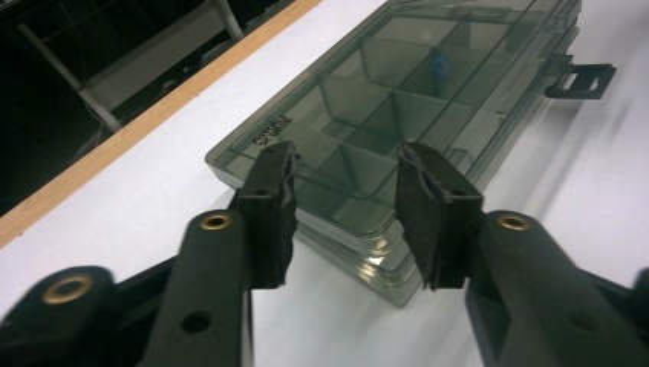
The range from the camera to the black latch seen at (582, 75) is 0.182 meters.
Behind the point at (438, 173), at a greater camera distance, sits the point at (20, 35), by 1.084 meters.
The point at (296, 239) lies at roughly 0.199 meters from the camera.
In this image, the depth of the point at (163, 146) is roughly 0.312 meters.
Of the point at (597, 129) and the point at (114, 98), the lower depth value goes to the point at (597, 129).
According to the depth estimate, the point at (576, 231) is 0.155 meters from the camera.
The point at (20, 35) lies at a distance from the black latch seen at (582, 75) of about 1.641 meters.
